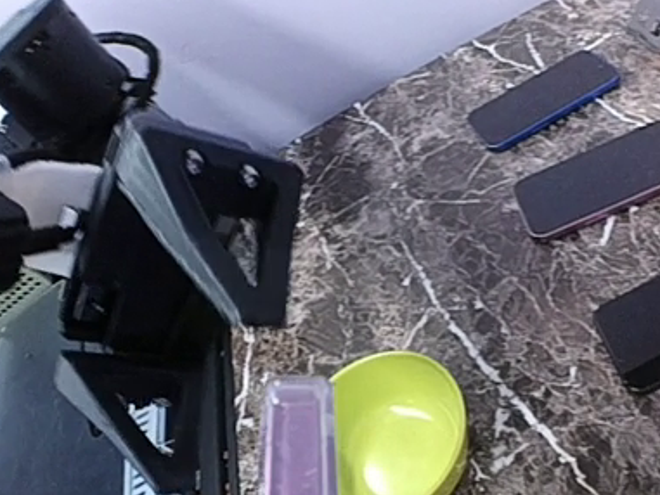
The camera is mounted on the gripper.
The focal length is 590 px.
The camera sees the spot at (560,381) at a depth of 35.1 centimeters.
Straight-line distance, the spot at (560,381) to the spot at (357,302): 19.0 centimeters.
In camera coordinates, the spot at (33,71) has a depth of 22.8 centimeters.
The 3D distance between the spot at (376,364) and the spot at (111,250) comes to 21.3 centimeters.
Between the spot at (619,475) and the spot at (111,250), the one closer to the camera is the spot at (111,250).
In the depth comparison of the spot at (435,106) and the spot at (376,364), the closer one is the spot at (376,364).
The spot at (357,302) sits 49.0 centimeters from the camera.
